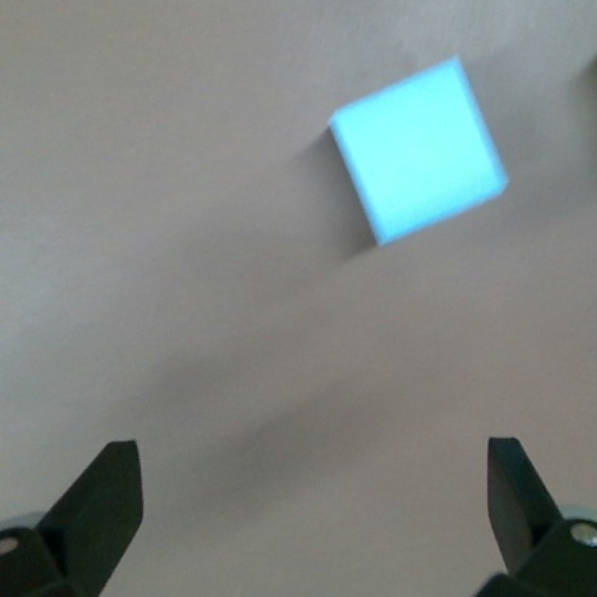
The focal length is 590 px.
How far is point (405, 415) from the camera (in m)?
0.332
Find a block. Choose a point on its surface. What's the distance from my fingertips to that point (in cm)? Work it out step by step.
Where the fingertips would meet: at (315, 448), depth ≈ 16.4 cm
Block: at (416, 146), depth ≈ 25.2 cm
Ahead = object depth - fingertip depth = 25.2 - 16.4 = 8.8 cm
Right of the fingertips ≈ 3.7 cm
Down from the fingertips ≈ -9.7 cm
Straight-line distance = sqrt(ahead^2 + right^2 + down^2) = sqrt(8.8^2 + 3.7^2 + (-9.7)^2) = 13.6 cm
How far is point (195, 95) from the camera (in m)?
0.305
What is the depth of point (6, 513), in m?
0.332
